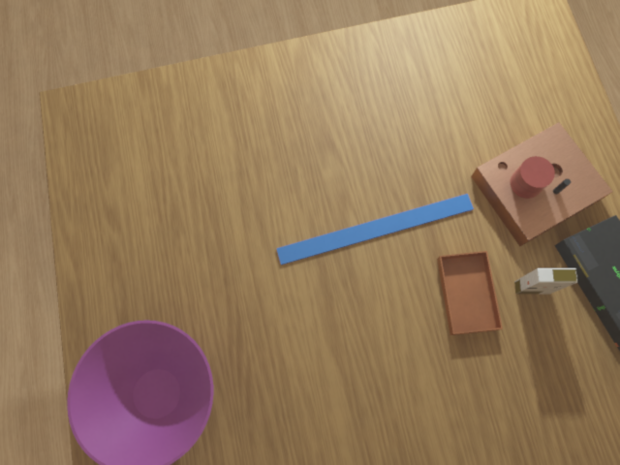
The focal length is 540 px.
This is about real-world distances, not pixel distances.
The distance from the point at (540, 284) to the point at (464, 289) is 0.097 m.
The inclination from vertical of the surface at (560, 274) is 90 degrees.
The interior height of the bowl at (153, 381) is 0.061 m.
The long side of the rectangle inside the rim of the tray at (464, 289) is 0.097 m.
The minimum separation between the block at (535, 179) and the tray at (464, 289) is 0.047 m.
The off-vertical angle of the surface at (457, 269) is 90 degrees.
